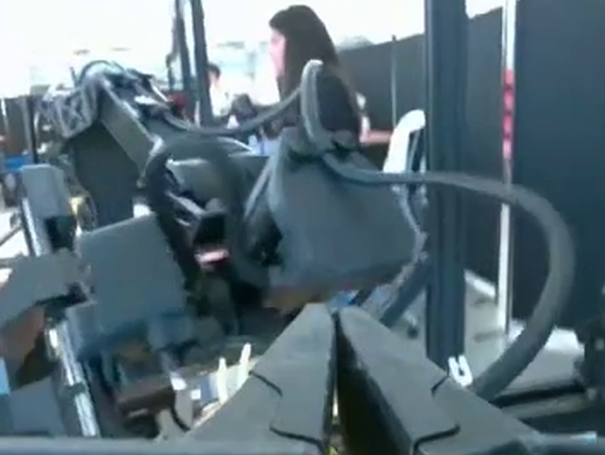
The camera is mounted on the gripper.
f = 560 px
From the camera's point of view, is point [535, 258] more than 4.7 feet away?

yes

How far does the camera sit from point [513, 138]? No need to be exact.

9 feet

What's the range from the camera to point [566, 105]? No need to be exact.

9 feet

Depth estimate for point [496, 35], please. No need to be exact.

9 feet

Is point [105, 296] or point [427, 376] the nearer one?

point [427, 376]

